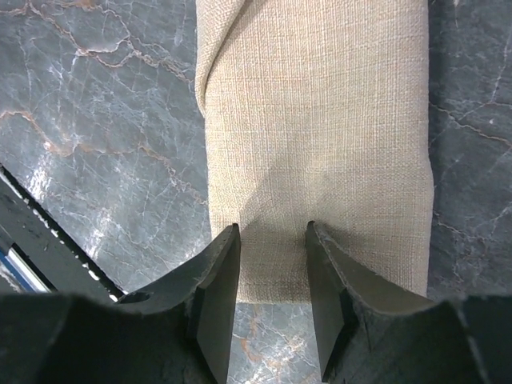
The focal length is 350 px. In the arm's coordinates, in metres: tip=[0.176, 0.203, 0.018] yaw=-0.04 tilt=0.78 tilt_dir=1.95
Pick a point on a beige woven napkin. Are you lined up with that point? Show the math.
Beige woven napkin: pixel (313, 64)
Going straight down, the gripper lands at: (273, 232)
Offset right in the image ≈ 0.016 m
Offset up in the image ≈ 0.068 m
Image right, in the arm's axes = (cos(yaw), sin(yaw)) = (cos(-0.04), sin(-0.04)) = (0.999, -0.040)
Image up, in the arm's axes = (-sin(yaw), cos(yaw)) = (0.040, 0.999)
Move = offset right * image right + offset up * image up = 0.016 * (0.999, -0.040) + 0.068 * (0.040, 0.999) = (0.019, 0.067) m
New position = tip + move = (0.176, 0.203) + (0.019, 0.067) = (0.195, 0.270) m
Length of the move = sqrt(0.019^2 + 0.067^2) = 0.070 m
Lined up (within 0.02 m)? 0.070 >= 0.02, so no
